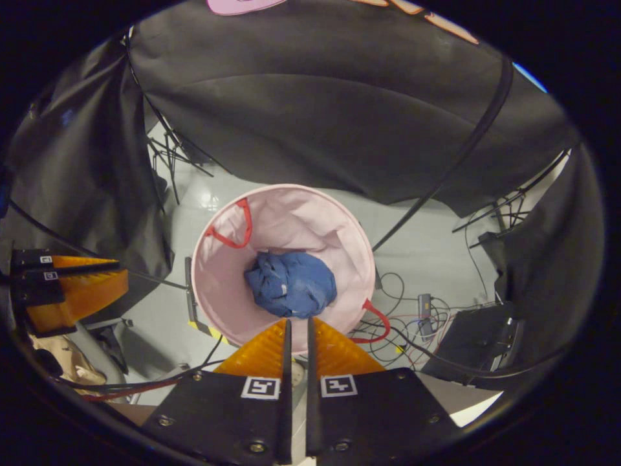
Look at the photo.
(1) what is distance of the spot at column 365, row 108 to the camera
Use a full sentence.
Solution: Seen from the camera, the spot at column 365, row 108 lies at a depth of 0.471 m.
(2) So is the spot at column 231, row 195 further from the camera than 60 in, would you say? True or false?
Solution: false
